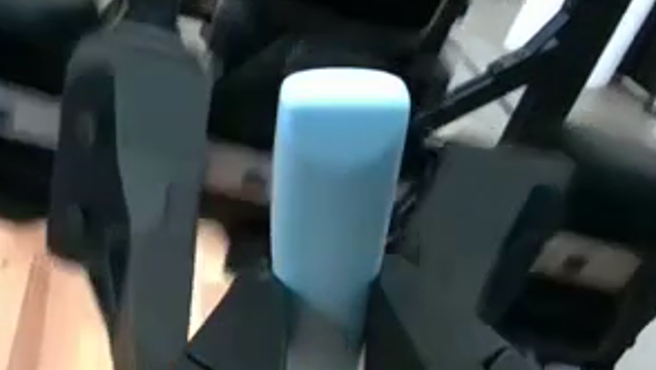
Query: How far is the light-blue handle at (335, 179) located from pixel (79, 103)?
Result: approximately 80 millimetres
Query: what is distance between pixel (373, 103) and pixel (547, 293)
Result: approximately 134 millimetres
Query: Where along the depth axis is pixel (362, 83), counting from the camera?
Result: approximately 82 millimetres
